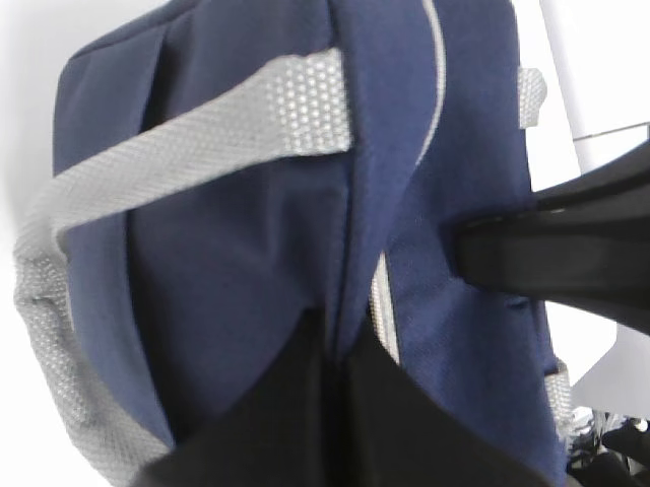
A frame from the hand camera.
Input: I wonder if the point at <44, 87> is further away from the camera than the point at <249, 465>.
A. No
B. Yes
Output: B
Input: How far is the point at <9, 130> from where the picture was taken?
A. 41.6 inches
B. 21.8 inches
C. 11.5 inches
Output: C
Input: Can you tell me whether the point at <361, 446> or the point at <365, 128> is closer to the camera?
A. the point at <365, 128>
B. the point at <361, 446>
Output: B
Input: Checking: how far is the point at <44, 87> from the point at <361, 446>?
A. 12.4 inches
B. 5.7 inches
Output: A
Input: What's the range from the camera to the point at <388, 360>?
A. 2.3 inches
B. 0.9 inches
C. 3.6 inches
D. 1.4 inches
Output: C
